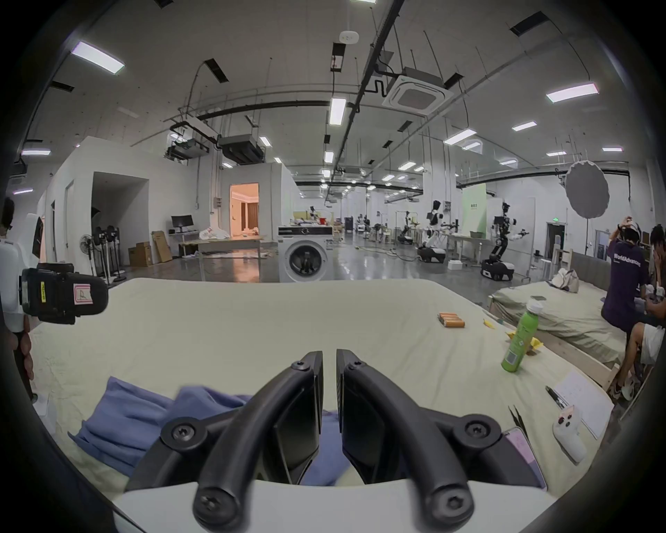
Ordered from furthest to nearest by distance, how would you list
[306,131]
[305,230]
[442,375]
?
[306,131], [305,230], [442,375]

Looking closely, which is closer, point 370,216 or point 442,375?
point 442,375

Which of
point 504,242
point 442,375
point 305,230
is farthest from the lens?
point 504,242

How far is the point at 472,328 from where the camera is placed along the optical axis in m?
0.532

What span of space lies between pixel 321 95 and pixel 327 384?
265.54 inches

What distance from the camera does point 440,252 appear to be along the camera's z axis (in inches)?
173.24

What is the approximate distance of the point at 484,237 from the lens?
12.812 feet

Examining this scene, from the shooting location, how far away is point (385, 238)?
7846mm

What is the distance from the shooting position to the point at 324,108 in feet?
18.782

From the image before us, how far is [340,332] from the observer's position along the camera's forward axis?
55.7 centimetres

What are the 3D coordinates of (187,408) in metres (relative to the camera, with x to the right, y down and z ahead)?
(-0.266, 0.258, 0.231)

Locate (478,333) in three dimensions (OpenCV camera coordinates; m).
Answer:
(0.461, 0.214, 0.494)

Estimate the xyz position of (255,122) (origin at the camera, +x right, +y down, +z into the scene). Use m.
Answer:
(-3.177, -5.888, 6.241)

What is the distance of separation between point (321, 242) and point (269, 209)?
207.80 inches

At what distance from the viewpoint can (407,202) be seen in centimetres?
775.3

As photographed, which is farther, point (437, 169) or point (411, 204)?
point (411, 204)

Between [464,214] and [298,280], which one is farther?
[464,214]

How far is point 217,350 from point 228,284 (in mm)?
616

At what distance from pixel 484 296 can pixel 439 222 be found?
258.8cm

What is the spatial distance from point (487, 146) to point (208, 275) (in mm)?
10976

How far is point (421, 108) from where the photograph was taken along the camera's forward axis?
9.038 feet

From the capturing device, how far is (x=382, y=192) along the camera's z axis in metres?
7.820

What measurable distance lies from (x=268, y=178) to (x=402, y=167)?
17.600 ft
